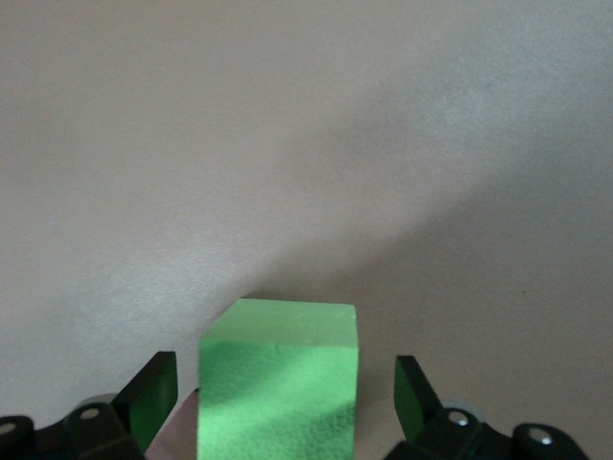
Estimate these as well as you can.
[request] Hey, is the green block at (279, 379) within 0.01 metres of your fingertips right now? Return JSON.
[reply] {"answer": false}
